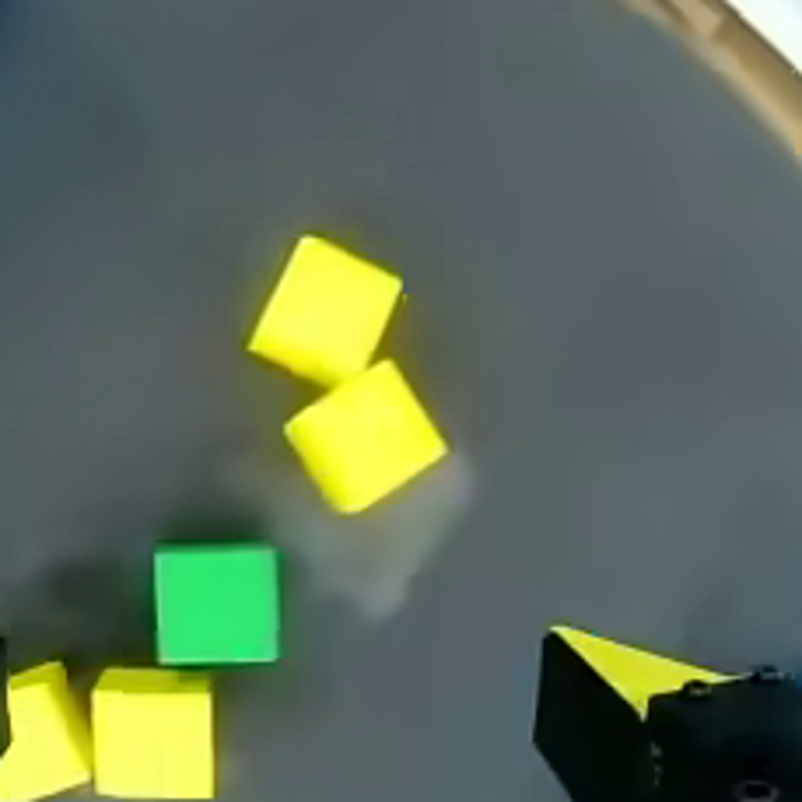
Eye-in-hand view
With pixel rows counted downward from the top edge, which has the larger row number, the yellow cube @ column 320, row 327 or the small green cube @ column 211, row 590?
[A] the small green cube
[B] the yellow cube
[A] the small green cube
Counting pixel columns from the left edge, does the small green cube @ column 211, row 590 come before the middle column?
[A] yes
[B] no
[A] yes
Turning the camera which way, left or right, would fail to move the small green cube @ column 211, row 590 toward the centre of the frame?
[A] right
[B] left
[A] right
